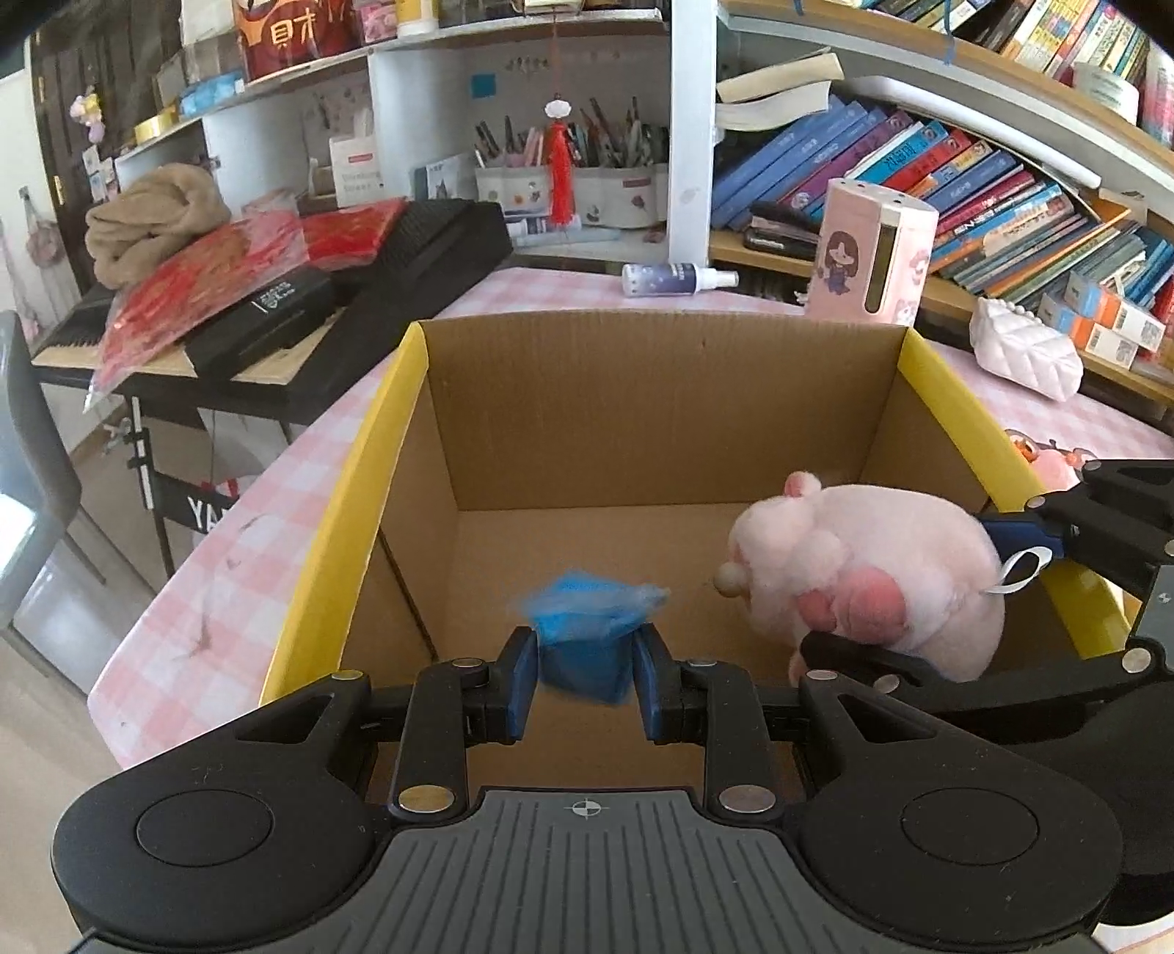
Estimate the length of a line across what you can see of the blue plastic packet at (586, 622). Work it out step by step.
Actual span ≈ 3.0 cm
Opposite edges: (561, 690), (603, 579)
Apparent span = √((603 − 561)² + (690 − 579)²) = 119 px
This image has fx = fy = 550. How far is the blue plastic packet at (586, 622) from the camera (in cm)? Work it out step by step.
Depth = focal length × actual span ÷ apparent span = 550 × 3.0 ÷ 119 = 13.9 cm
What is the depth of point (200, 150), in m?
0.65
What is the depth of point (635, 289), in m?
0.50
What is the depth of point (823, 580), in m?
0.14
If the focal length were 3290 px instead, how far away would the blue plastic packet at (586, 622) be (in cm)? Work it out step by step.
Depth = focal length × actual span ÷ apparent span = 3290 × 3.0 ÷ 119 = 82.9 cm
